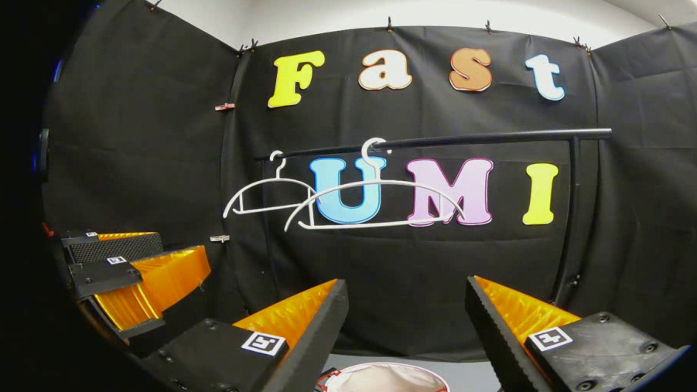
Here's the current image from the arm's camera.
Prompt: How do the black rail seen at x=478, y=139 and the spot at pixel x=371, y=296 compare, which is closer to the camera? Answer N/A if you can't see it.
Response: I'd say the black rail seen at x=478, y=139.

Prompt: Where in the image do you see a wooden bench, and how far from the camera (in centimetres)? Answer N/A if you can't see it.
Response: N/A

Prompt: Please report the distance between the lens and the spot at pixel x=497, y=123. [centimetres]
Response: Roughly 86.3cm.

